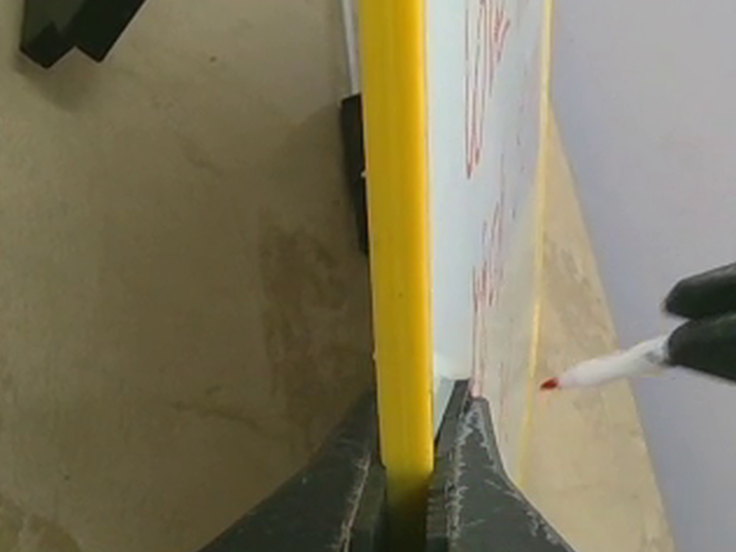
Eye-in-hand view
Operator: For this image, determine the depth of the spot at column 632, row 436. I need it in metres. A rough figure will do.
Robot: 0.58 metres
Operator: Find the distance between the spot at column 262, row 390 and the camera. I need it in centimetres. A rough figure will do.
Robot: 28 centimetres
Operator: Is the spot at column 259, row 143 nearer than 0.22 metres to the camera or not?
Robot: no
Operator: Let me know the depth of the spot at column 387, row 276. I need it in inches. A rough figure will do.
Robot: 4 inches
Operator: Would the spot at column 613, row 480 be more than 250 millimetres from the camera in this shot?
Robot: yes
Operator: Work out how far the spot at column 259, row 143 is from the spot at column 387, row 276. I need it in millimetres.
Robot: 223 millimetres
